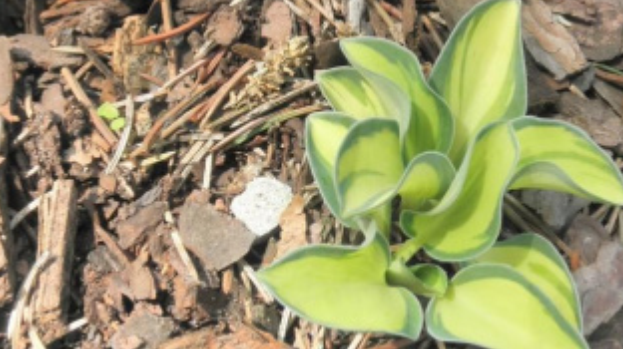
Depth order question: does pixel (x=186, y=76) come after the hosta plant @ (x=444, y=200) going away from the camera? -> yes
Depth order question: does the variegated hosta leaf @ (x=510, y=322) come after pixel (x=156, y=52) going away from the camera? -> no
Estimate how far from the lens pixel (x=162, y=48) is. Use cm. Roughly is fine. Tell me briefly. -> In camera coordinates, pixel (x=162, y=48) has a depth of 32 cm.
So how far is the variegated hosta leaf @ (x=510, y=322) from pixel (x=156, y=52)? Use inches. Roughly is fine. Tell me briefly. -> A string stretched from the variegated hosta leaf @ (x=510, y=322) to pixel (x=156, y=52) would measure 5 in.
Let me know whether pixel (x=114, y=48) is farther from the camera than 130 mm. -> yes
